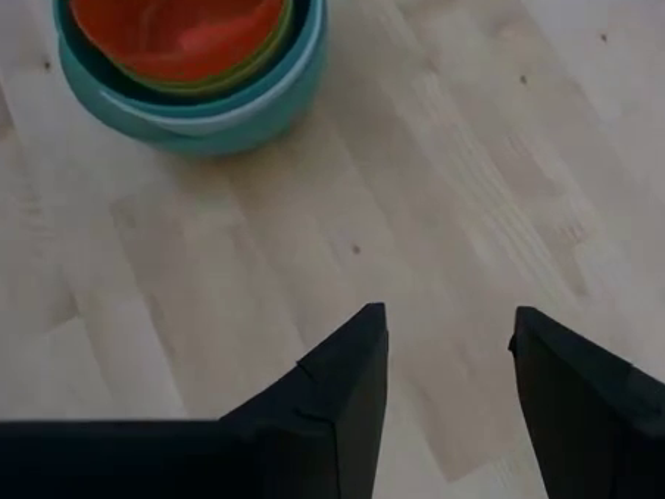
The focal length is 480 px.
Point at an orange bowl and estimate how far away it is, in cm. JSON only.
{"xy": [175, 30], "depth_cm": 29.6}
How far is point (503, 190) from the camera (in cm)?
34.0
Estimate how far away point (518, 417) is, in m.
0.303
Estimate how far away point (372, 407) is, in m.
0.085
